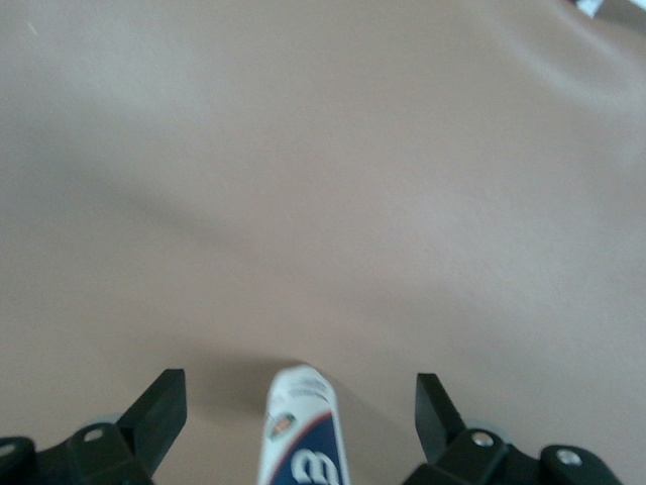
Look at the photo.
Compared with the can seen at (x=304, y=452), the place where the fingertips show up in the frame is higher.
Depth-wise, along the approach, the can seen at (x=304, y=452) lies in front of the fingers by 0.131 m.
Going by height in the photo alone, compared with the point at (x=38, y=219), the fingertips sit lower.
